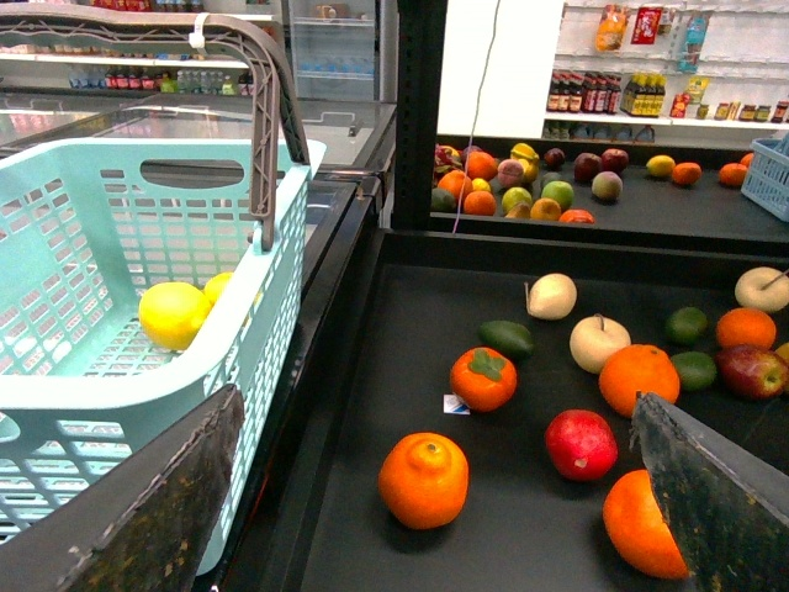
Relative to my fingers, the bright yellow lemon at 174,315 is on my left.
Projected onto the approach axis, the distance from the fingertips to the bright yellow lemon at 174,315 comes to 31.4 centimeters.
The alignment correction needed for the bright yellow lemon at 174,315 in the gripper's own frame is 21.4 centimeters to the left and 17.1 centimeters down.
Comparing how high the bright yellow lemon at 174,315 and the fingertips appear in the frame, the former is higher.
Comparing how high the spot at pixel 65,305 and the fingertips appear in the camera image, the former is higher.
